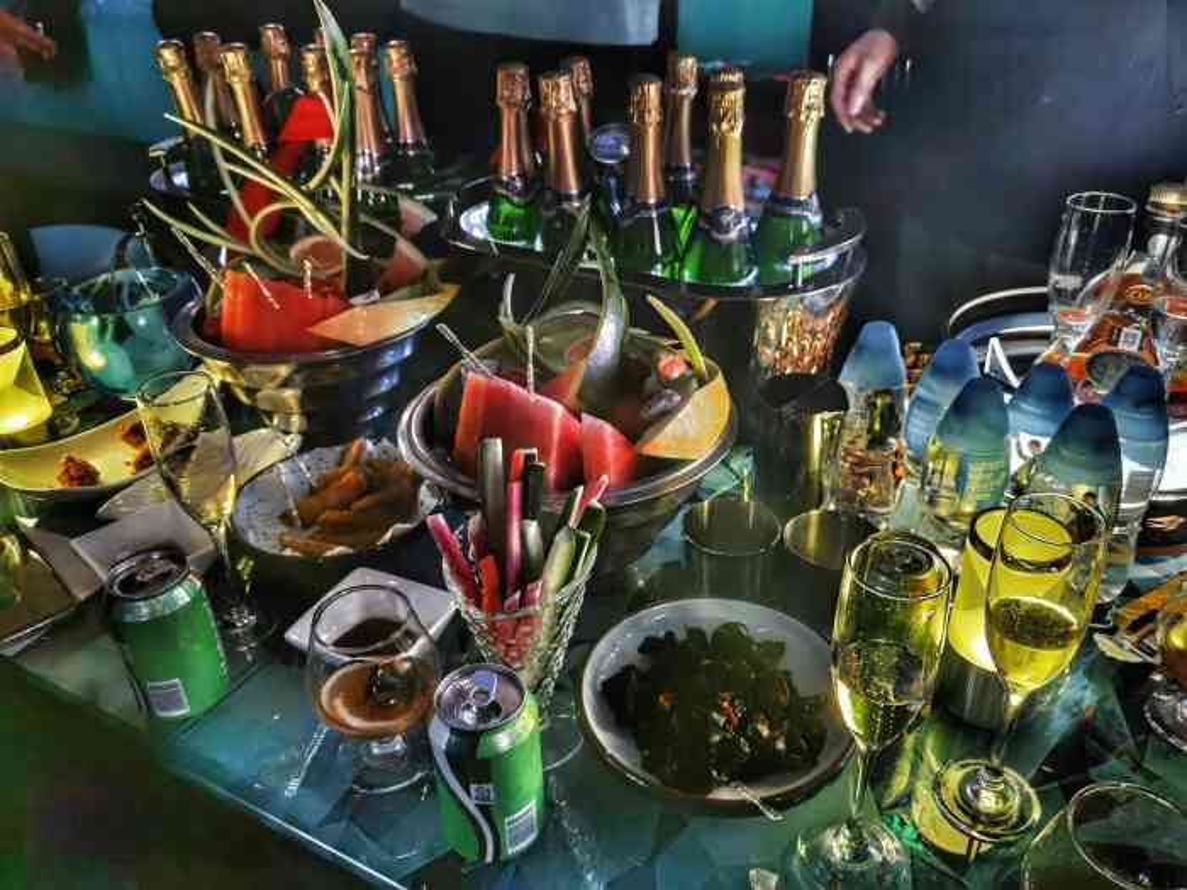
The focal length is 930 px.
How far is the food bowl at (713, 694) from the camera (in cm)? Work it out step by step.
Edge pixels: (577, 706), (837, 706)
Actual span ≈ 18.4 cm
Apparent span = 837 - 577 = 260 px
Depth = focal length · actual span / apparent span = 930 · 18.4 / 260 = 65.8 cm
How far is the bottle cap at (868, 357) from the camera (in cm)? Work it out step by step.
Edge pixels: (873, 320), (873, 391)
Actual span ≈ 6.6 cm
Apparent span = 391 - 320 = 71 px
Depth = focal length · actual span / apparent span = 930 · 6.6 / 71 = 86.5 cm
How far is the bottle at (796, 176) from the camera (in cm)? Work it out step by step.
Edge pixels: (792, 74), (788, 286)
Actual span ≈ 23.0 cm
Apparent span = √((792 - 788)² + (286 - 74)²) = 212 px
Depth = focal length · actual span / apparent span = 930 · 23.0 / 212 = 100.9 cm
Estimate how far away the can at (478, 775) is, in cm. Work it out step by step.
Edge pixels: (481, 663), (491, 863)
Actual span ≈ 12.6 cm
Apparent span = √((491 - 481)² + (863 - 663)²) = 200 px
Depth = focal length · actual span / apparent span = 930 · 12.6 / 200 = 58.6 cm
